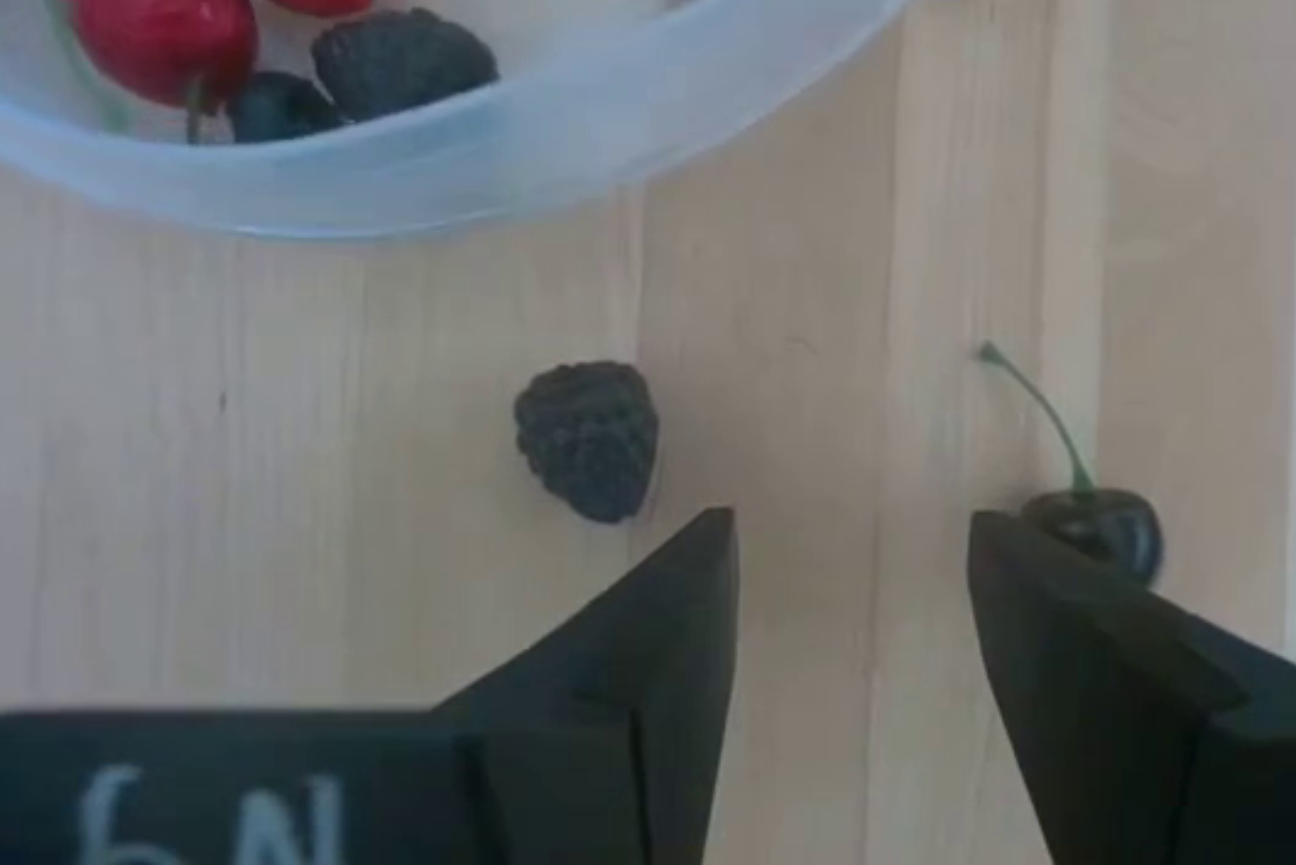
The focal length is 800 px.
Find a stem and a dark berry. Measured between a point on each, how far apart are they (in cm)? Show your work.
Stem: at (990, 354), depth ≈ 15.7 cm
Dark berry: at (586, 420), depth ≈ 13.3 cm
Difference across the image ≈ 7.6 cm
Depth difference = 15.7 − 13.3 = 2.4 cm
Distance = √(difference across the image² + depth difference²) = √(7.6² + 2.4²) = 8.0 cm
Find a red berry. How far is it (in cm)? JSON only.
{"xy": [167, 33], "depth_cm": 11.8}
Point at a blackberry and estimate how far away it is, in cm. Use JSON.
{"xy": [278, 113], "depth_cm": 12.6}
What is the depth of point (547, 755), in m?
0.043
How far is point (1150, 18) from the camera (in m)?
0.166
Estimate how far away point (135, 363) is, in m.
0.131
